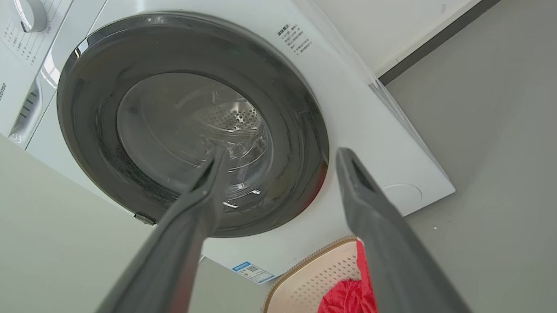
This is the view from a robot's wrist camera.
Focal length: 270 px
Input: I'm trying to tell which is farther from the camera, the white dial at (31,13) or the spot at pixel (65,155). Tell me briefly.
Output: the spot at pixel (65,155)
Input: I'm trying to tell which is farther from the camera, the spot at pixel (266,232) or the spot at pixel (284,119). Tell me briefly.
Output: the spot at pixel (266,232)
Input: I'm trying to tell which is farther from the camera, the spot at pixel (147,187) or the spot at pixel (86,218). Tell me briefly.
Output: the spot at pixel (86,218)
Input: I'm trying to tell which is farther from the camera, the spot at pixel (479,85) or the spot at pixel (98,157). Tell me briefly.
Output: the spot at pixel (479,85)
Input: Tell me how far it is between the white dial at (31,13) and the spot at pixel (479,85). Tell me briefly.
Output: They're about 38.9 inches apart.
